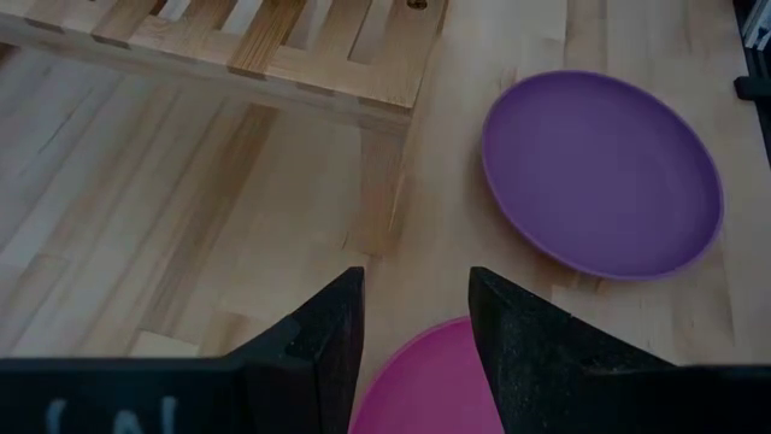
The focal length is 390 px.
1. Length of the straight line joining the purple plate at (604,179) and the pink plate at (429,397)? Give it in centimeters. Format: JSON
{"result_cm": 23.6}
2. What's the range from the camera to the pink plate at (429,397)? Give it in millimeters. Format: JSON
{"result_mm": 256}
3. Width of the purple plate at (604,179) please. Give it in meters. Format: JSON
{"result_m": 0.200}
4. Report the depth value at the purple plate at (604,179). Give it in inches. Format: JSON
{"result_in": 13.3}
